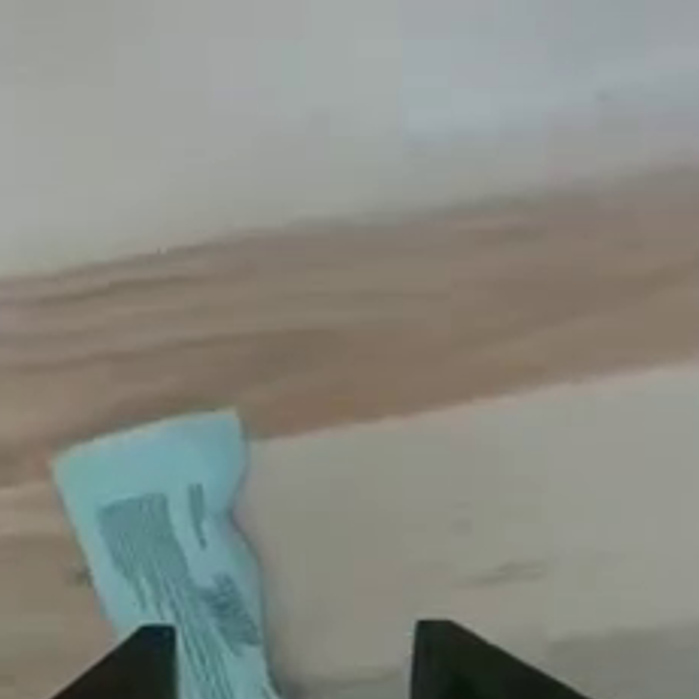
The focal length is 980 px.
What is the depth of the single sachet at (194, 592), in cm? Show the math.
True span ≈ 2.9 cm
Edges: (105, 613), (261, 578)
Span in pixels = √((261 − 105)² + (613 − 578)²) = 160 px
Distance = focal length × true span / span in pixels = 980 × 2.9 / 160 = 17.8 cm
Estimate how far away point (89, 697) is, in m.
0.08
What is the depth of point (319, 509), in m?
0.17
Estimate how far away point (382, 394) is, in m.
0.16
